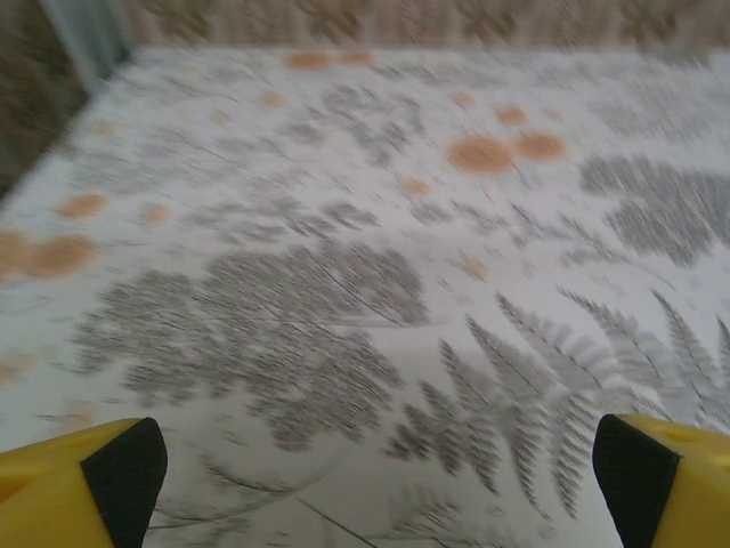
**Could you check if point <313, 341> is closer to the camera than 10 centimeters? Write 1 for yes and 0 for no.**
0

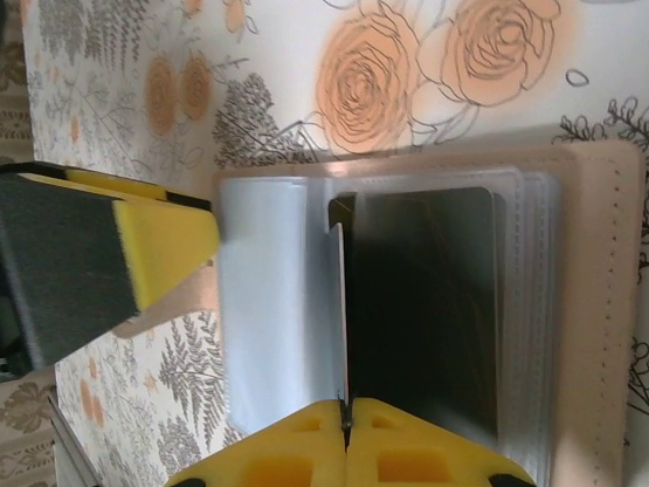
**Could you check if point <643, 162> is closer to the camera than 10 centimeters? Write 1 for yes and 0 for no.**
1

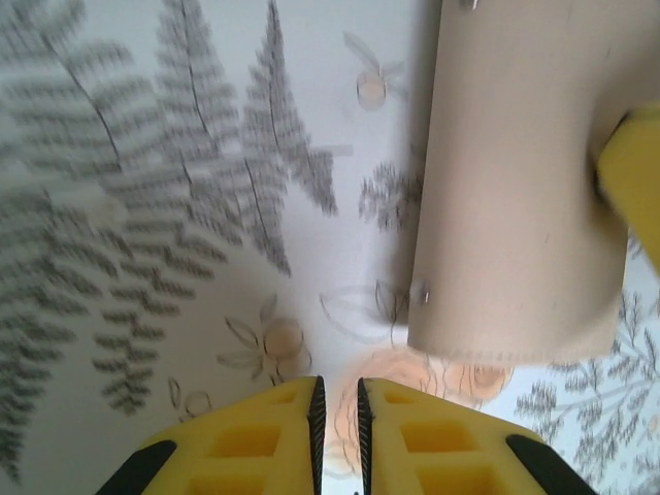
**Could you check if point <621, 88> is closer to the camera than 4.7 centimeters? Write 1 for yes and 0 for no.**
0

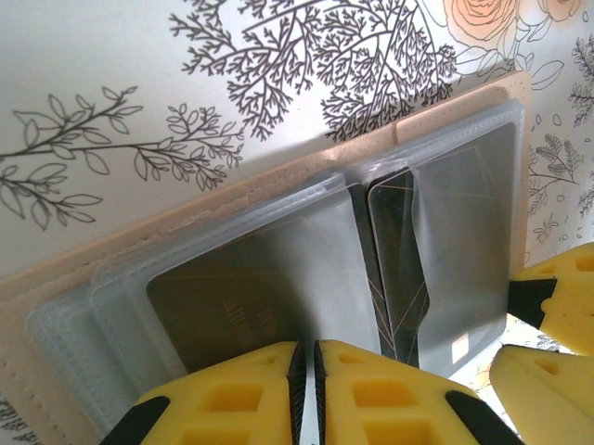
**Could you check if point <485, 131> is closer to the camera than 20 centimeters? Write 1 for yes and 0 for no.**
1

